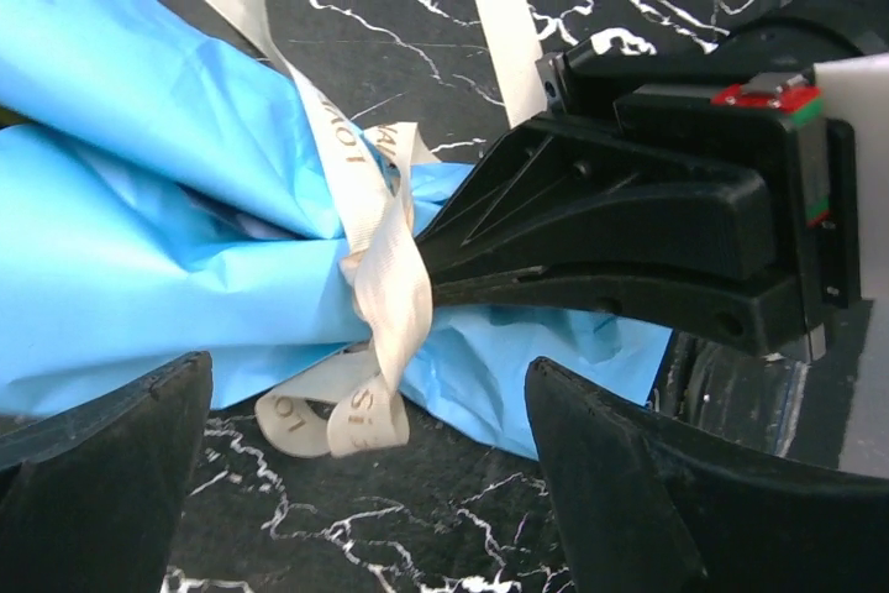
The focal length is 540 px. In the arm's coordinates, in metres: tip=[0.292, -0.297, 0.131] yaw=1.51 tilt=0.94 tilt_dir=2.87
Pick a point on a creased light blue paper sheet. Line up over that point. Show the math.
Creased light blue paper sheet: at (54, 272)
Where the gripper would land: (324, 351)
Gap right in the picture ≈ -0.084 m
Gap up in the picture ≈ 0.026 m
Picture right, in the arm's axes = (cos(yaw), sin(yaw)) = (cos(1.51), sin(1.51)) = (0.061, 0.998)
Picture up, in the arm's axes = (-sin(yaw), cos(yaw)) = (-0.998, 0.061)
Move = gap right × picture right + gap up × picture up = -0.084 × (0.061, 0.998) + 0.026 × (-0.998, 0.061) = (-0.031, -0.082) m
Goal = tip + move = (0.292, -0.297) + (-0.031, -0.082) = (0.261, -0.379) m
Length of the move = √((-0.031)² + (-0.082)²) = 0.088 m
Already lined up (within 0.02 m)? 0.088 ≥ 0.02, so no
